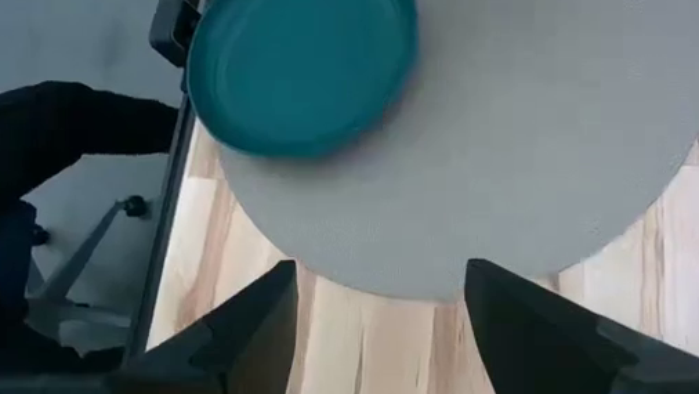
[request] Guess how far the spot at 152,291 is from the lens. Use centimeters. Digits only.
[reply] 37.3
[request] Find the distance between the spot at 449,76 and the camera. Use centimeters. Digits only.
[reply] 34.5
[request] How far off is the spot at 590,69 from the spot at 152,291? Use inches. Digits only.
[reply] 14.9
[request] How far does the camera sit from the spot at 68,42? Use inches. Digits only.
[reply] 65.7
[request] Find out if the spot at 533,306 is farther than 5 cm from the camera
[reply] yes
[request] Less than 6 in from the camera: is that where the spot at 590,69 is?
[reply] no
